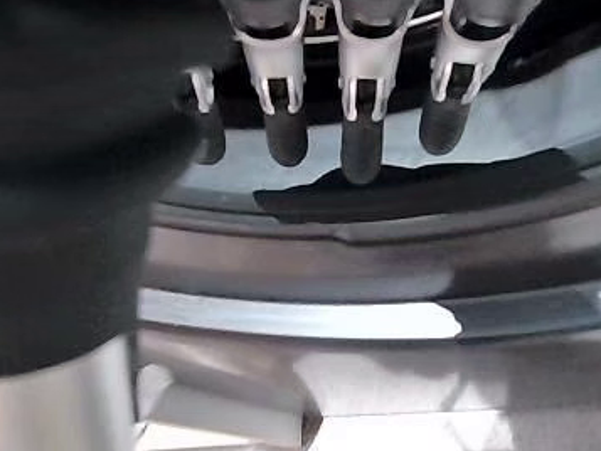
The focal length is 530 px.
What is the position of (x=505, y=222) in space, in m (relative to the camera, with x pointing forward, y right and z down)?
(0.194, 0.074, 0.000)

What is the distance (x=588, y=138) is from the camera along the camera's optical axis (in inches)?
6.68

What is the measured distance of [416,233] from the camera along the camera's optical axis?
203 millimetres

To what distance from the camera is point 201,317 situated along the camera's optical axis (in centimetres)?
25.6

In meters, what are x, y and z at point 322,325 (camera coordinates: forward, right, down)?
(0.260, 0.011, 0.050)

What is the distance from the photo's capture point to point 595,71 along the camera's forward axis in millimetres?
170

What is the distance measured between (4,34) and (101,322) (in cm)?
3.4

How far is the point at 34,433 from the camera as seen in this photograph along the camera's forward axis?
6.6 cm

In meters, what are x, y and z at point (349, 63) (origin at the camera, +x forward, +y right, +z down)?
(0.144, 0.013, -0.041)

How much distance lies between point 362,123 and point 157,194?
107 mm

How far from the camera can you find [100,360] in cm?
6.6

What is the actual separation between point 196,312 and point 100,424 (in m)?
0.187

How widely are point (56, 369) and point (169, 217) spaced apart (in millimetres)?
146

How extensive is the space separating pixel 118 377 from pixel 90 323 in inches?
0.43

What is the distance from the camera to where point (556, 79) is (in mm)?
177

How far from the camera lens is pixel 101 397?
0.069 metres

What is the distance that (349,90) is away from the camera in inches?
5.99

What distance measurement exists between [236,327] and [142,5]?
8.69 inches
